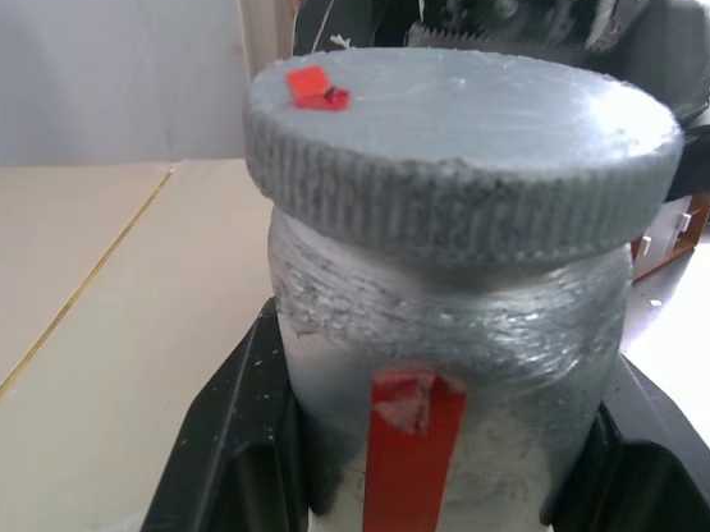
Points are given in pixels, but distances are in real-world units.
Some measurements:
the spot at (152, 198)–the spot at (580, 518) distance:
551 millimetres
estimated depth of the spot at (609, 503):
62 millimetres
est. distance the spot at (672, 275) to the spot at (609, 503):
535 millimetres
depth to the spot at (152, 198):
546 millimetres
